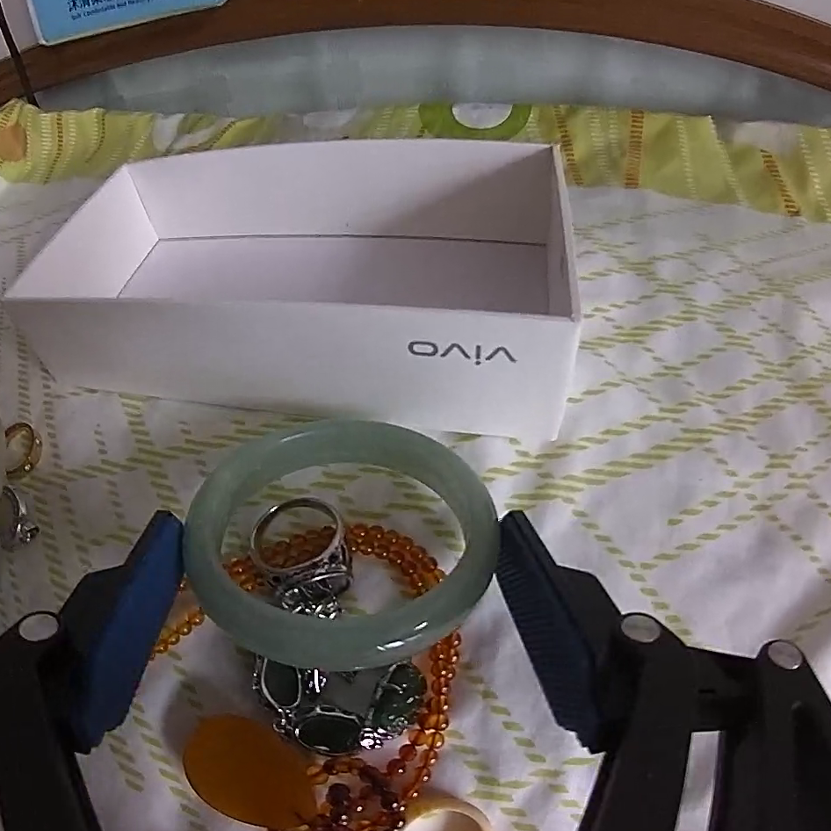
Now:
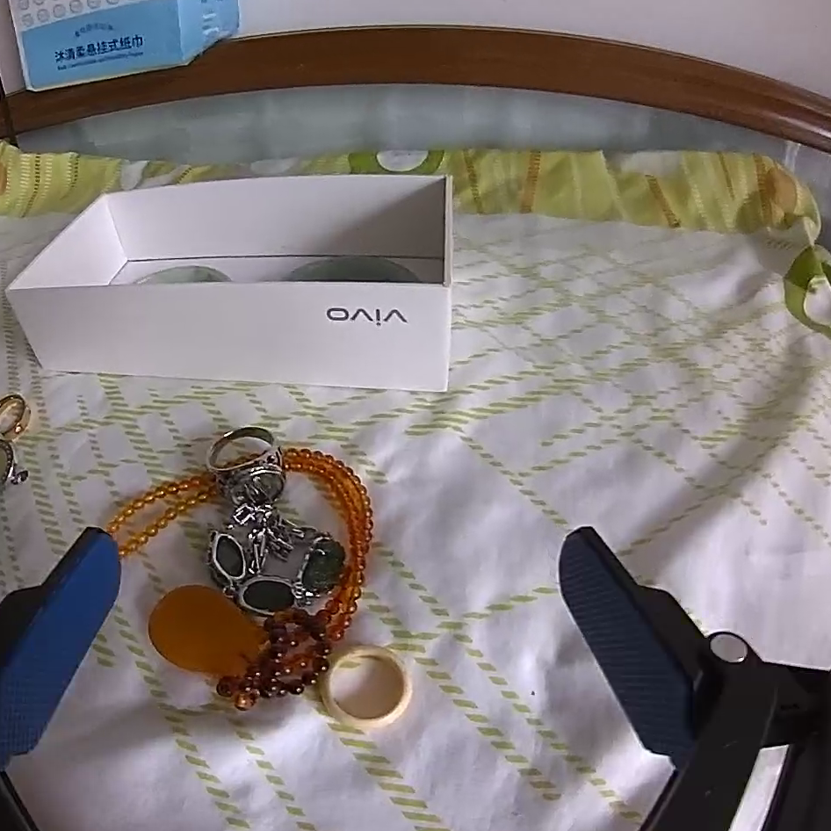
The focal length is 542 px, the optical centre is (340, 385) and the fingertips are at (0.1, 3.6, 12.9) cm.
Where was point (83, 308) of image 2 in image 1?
[94, 326]
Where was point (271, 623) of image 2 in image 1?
[333, 772]
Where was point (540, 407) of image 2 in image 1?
[668, 468]
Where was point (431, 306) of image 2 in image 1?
[552, 344]
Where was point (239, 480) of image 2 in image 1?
[295, 584]
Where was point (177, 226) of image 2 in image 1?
[217, 199]
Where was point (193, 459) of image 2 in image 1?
[236, 532]
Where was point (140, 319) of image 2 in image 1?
[166, 336]
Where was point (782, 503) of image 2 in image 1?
out of view
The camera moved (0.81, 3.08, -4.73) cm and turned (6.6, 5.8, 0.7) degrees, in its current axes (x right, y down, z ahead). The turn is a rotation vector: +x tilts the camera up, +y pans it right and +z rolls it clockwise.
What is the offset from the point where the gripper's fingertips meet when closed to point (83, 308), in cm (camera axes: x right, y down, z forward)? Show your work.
In image 1: (94, 326)
Lens distortion: large, but it has little effect on this depth
Without the rotation = (94, 326) rotated by (-6.6, -5.8, -0.7) degrees = (26, 391)
Shift in y = 391 - 308 = 83 px
Pixels from centre = 391 - 385 = 6 px
Depth = (focal length * move down - pixels from centre * move ahead) / shift = (542 * 3.08 - 6 * (-4.73)) / 83 = (1669.36 - (-28.38)) / 83 = 1697.74 / 83 = 20.5 cm
Right of the camera: about -10.7 cm
Down from the camera: about -3.2 cm
From the fingertips = (right, down, depth) - fingertips = (-10.7, -3.2, 20.5) - (0.1, 3.6, 12.9) = (-10.8, -6.8, 7.6) cm
Between the fingers? no
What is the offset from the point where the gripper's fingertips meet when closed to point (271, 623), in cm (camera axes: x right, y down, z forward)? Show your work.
In image 1: (333, 772)
Lens distortion: too large to triangulate
Depth: about 12.6 cm
Right of the camera: about -1.7 cm
Down from the camera: about 6.0 cm
From the fingertips = (right, down, depth) - fingertips = (-1.7, 6.0, 12.6) - (0.1, 3.6, 12.9) = (-1.8, 2.4, -0.3) cm
Between the fingers? no
